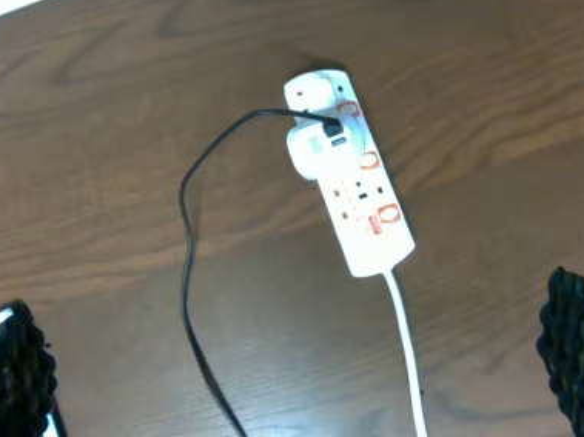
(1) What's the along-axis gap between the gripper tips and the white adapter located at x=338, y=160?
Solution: Around 34 centimeters
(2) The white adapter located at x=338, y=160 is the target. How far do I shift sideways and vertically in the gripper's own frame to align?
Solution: Right: 5 centimeters and down: 12 centimeters
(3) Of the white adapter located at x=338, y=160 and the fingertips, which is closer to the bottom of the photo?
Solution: The fingertips
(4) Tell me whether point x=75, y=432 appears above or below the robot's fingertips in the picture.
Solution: Below
